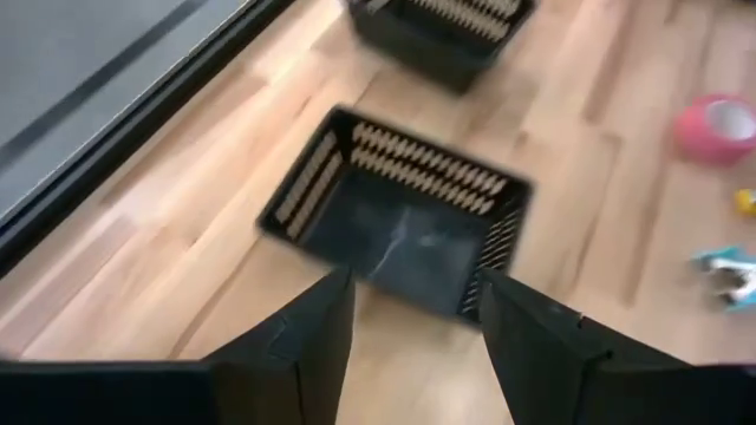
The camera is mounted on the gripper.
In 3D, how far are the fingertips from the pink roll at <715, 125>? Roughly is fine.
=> The pink roll at <715, 125> is located 38 cm from the end effector's fingertips.
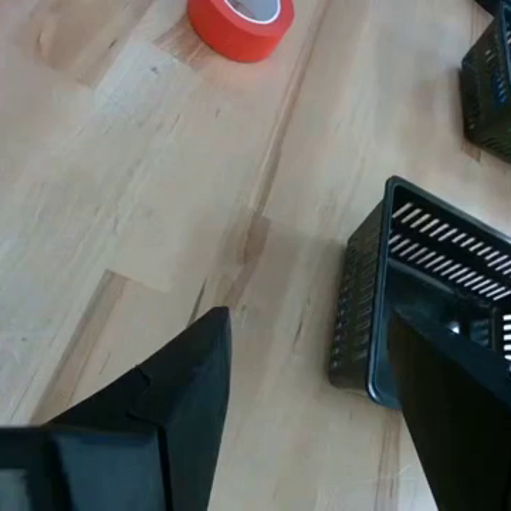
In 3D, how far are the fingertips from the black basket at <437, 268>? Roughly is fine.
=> The black basket at <437, 268> is located 20 cm from the end effector's fingertips.
